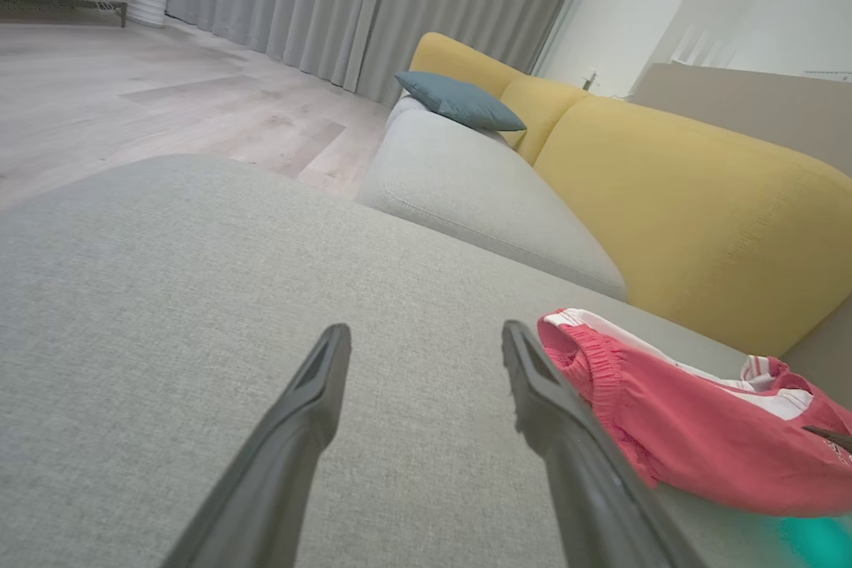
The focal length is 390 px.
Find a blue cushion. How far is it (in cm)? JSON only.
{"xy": [457, 99], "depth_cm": 162.1}
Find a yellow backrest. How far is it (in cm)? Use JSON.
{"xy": [737, 229], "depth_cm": 64.5}
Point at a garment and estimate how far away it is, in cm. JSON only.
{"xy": [709, 435], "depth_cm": 24.2}
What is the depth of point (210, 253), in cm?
28.1
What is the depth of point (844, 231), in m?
0.608
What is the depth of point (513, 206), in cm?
77.0
